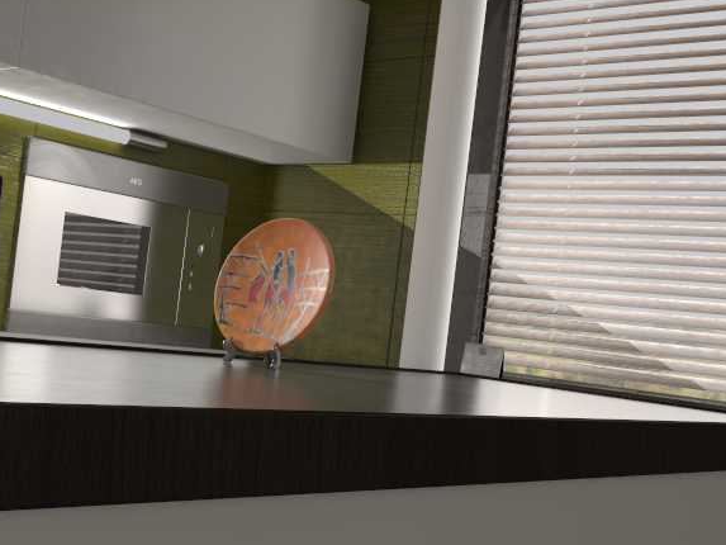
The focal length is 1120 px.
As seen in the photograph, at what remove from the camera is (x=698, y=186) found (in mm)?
2663

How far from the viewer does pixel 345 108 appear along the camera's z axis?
3021mm

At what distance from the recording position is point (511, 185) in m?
2.98

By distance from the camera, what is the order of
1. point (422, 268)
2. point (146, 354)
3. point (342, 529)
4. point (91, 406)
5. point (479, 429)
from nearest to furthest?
point (91, 406)
point (342, 529)
point (479, 429)
point (146, 354)
point (422, 268)

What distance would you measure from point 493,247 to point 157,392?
225 cm

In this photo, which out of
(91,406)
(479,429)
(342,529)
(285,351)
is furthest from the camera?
(285,351)

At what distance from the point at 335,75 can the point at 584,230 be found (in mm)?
764

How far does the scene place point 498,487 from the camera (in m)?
0.92

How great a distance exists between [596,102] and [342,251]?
762 mm

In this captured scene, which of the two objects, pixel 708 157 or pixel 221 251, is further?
pixel 221 251

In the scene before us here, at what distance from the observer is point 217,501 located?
68 centimetres

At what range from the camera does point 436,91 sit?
2.96 metres

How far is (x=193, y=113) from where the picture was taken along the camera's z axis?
2.60 meters

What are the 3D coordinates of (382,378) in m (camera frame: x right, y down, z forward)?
(0.03, 0.14, 1.50)

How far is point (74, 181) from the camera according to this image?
108 inches

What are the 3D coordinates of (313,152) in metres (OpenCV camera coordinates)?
(-0.13, -0.31, 2.94)

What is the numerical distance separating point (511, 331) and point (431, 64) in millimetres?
723

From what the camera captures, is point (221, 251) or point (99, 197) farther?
point (221, 251)

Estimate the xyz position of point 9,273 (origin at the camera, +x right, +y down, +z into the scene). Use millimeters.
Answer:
(-837, 1, 2624)

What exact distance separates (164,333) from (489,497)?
7.12 ft

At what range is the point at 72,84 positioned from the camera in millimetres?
2355

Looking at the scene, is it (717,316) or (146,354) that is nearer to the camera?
(146,354)

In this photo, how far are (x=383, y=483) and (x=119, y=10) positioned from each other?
1858 millimetres
